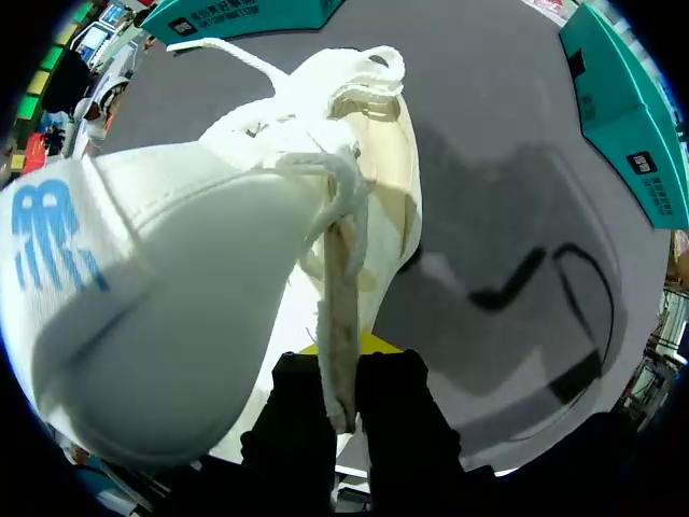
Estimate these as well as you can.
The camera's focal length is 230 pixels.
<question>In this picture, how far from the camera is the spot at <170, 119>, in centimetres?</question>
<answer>around 25.0 centimetres</answer>
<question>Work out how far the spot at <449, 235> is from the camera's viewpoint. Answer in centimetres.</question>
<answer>around 20.4 centimetres</answer>
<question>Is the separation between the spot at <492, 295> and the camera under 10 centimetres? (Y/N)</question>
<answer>N</answer>
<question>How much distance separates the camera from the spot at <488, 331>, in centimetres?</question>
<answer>around 20.3 centimetres</answer>
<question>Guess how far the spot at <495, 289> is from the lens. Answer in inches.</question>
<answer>around 7.8 inches</answer>
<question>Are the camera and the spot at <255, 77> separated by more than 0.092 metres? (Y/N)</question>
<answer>Y</answer>
